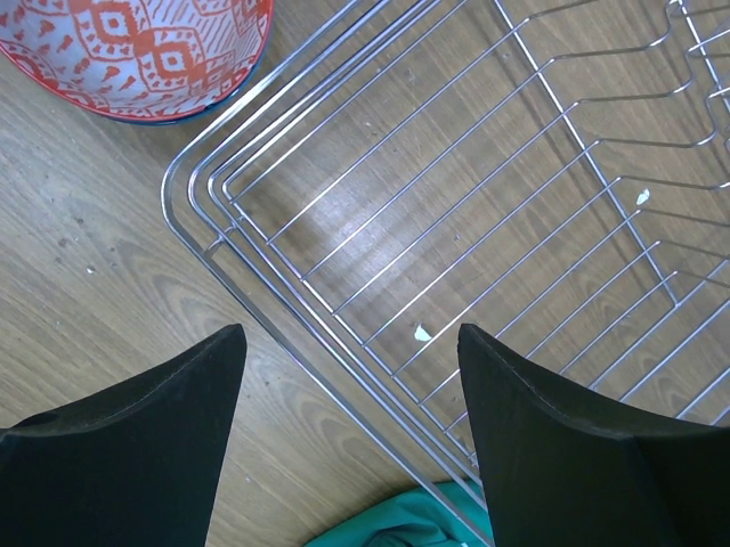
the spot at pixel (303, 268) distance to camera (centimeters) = 30
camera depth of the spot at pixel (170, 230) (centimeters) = 27
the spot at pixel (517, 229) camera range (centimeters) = 32
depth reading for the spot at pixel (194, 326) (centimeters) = 29
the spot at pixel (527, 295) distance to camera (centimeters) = 34
